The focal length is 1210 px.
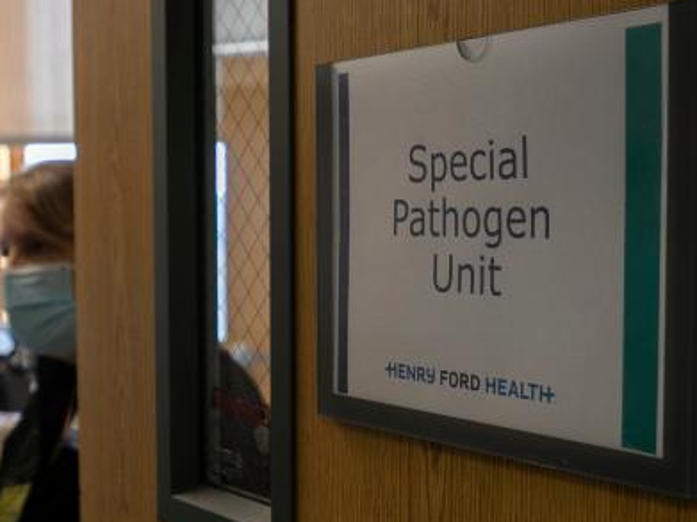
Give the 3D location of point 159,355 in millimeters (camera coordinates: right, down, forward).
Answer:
(-160, 80, 1013)

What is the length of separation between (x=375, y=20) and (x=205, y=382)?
376mm

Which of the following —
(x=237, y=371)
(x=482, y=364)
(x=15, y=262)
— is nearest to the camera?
(x=482, y=364)

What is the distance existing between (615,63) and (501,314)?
148mm

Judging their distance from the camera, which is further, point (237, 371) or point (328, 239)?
point (237, 371)

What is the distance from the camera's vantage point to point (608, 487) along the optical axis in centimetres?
64

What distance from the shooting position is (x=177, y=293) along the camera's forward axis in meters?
1.00

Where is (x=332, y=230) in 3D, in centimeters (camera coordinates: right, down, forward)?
(-1, -2, 80)

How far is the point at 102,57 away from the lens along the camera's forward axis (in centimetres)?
109

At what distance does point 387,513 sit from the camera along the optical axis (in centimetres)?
78

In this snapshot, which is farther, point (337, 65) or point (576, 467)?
point (337, 65)

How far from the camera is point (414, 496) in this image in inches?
30.1

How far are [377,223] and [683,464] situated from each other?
25cm

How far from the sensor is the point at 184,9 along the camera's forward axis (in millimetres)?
992

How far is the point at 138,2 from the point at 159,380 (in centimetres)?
32

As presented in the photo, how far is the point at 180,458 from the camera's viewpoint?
1.00 metres

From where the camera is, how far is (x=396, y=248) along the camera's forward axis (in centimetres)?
75

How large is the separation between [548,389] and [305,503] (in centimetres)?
26

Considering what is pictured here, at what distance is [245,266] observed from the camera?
988 mm

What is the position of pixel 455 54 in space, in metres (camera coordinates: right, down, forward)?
(0.06, -0.12, 0.71)

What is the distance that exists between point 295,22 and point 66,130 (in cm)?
489

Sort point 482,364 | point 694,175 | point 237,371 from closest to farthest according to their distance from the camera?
point 694,175 → point 482,364 → point 237,371

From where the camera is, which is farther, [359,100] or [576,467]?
[359,100]
